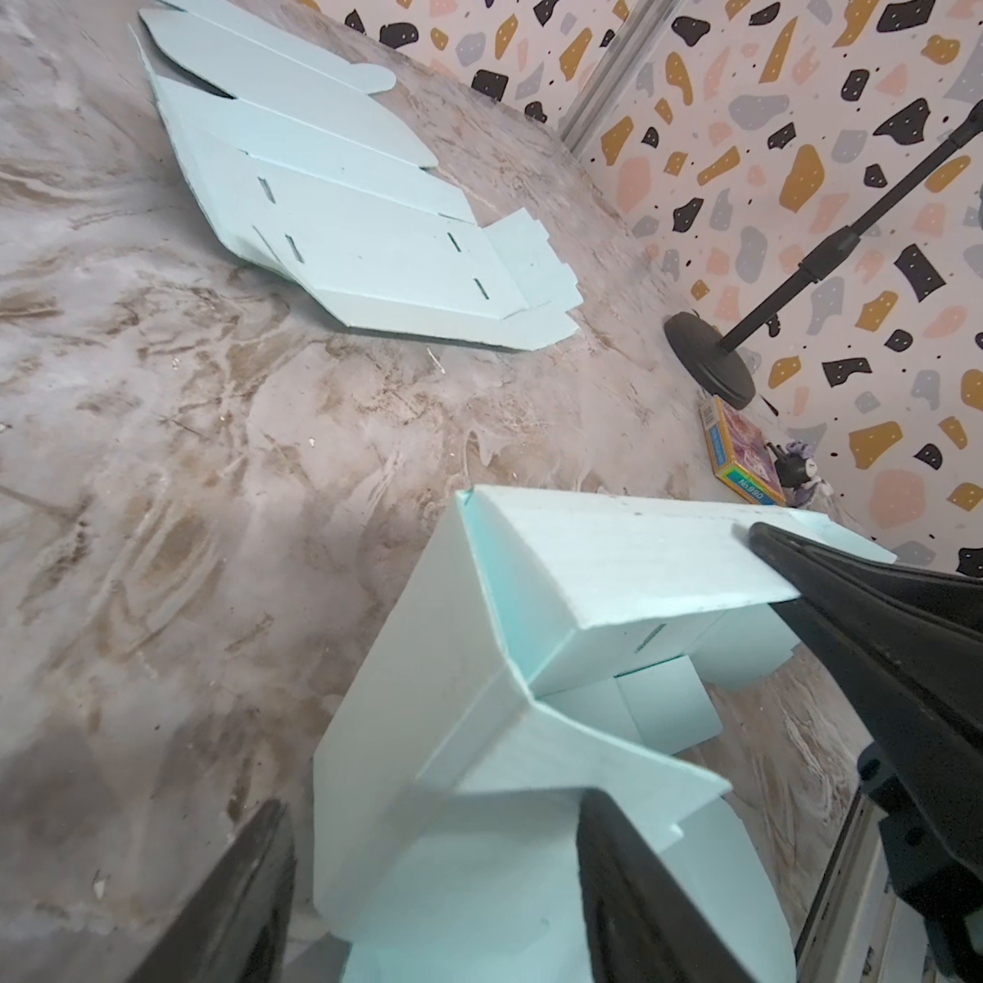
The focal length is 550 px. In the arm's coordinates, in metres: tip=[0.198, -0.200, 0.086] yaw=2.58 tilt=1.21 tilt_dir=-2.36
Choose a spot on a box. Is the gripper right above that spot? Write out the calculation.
Box: at (736, 441)
Spot straight below the gripper: (274, 898)
Error right in the picture ≈ 0.324 m
Error up in the picture ≈ 0.306 m
Picture right, in the arm's axes = (cos(yaw), sin(yaw)) = (cos(2.58), sin(2.58)) = (-0.846, 0.533)
Picture up, in the arm's axes = (-sin(yaw), cos(yaw)) = (-0.533, -0.846)
Move = error right × picture right + error up × picture up = 0.324 × (-0.846, 0.533) + 0.306 × (-0.533, -0.846) = (-0.437, -0.086) m
Goal = tip + move = (0.198, -0.200) + (-0.437, -0.086) = (-0.239, -0.286) m
Length of the move = √((-0.437)² + (-0.086)²) = 0.445 m
Lined up (within 0.02 m)? 0.445 ≥ 0.02, so no
